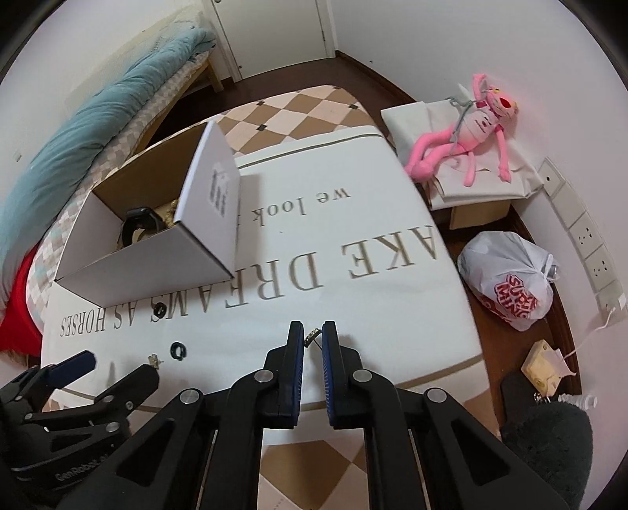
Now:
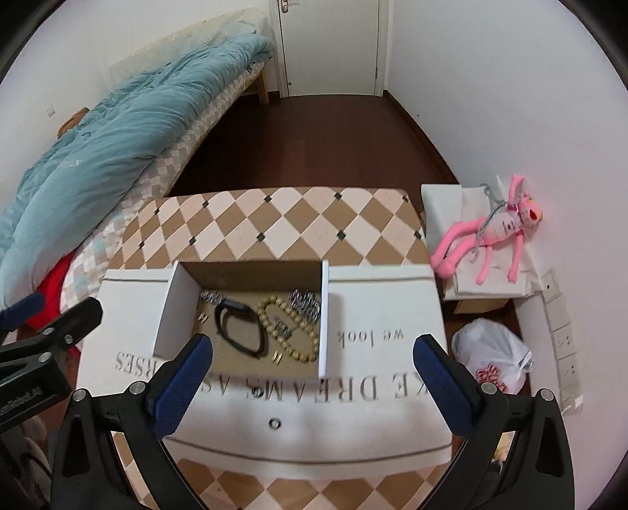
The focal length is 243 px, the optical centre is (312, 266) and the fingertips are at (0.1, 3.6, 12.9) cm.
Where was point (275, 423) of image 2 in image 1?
[179, 349]
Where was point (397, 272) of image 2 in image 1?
[330, 136]
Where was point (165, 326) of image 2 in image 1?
[71, 252]
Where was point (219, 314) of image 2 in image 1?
[131, 236]
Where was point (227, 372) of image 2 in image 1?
[127, 292]
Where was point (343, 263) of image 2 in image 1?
[262, 147]
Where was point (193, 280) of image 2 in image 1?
[110, 211]
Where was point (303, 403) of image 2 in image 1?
[211, 312]
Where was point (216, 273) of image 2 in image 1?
[127, 191]
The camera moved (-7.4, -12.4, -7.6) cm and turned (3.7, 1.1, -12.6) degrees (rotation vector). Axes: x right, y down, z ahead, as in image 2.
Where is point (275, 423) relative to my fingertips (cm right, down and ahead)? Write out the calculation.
Match in image 1: (179, 349)
Lens distortion: too large to triangulate
Depth ≈ 22.5 cm
Right of the camera ≈ -4.0 cm
Down from the camera ≈ 17.2 cm
Offset = (right, down, depth) - fingertips = (-4.0, 17.2, 22.5) - (0.1, 3.6, 12.9) = (-4.1, 13.6, 9.6) cm
Is that point where the fingertips would close? no
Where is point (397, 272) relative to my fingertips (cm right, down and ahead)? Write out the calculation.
Match in image 1: (330, 136)
Lens distortion: too large to triangulate
Depth ≈ 31.7 cm
Right of the camera ≈ 11.7 cm
Down from the camera ≈ 0.7 cm
Offset = (right, down, depth) - fingertips = (11.7, 0.7, 31.7) - (0.1, 3.6, 12.9) = (11.6, -2.9, 18.8) cm
Is that point where the fingertips would close? no
